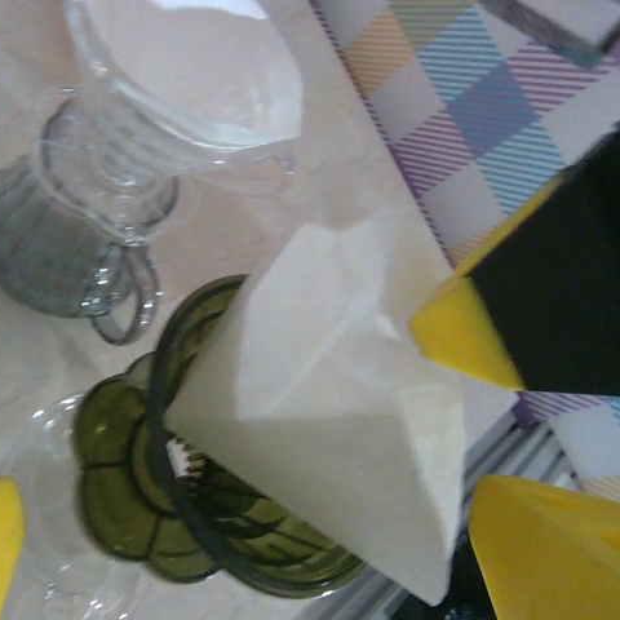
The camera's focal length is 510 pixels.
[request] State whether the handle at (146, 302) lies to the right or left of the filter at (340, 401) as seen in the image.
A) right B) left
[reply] B
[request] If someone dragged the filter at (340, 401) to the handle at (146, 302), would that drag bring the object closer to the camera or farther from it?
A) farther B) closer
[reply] A
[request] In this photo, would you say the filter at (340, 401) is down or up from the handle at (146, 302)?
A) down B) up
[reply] A
